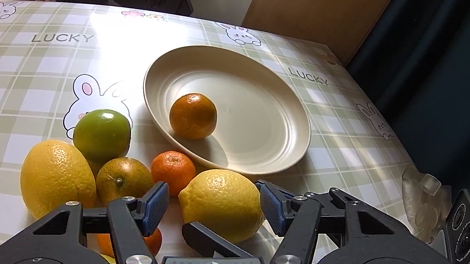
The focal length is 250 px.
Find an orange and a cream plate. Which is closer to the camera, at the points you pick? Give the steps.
Orange: pixel (192, 115), depth ≈ 21.8 cm
Cream plate: pixel (285, 108), depth ≈ 31.7 cm
Comparison: 21.8 < 31.7
Answer: orange
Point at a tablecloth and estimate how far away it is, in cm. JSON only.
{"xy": [14, 88], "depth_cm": 21.1}
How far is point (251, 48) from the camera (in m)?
0.424
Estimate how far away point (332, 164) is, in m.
0.292
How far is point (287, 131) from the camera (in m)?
0.293
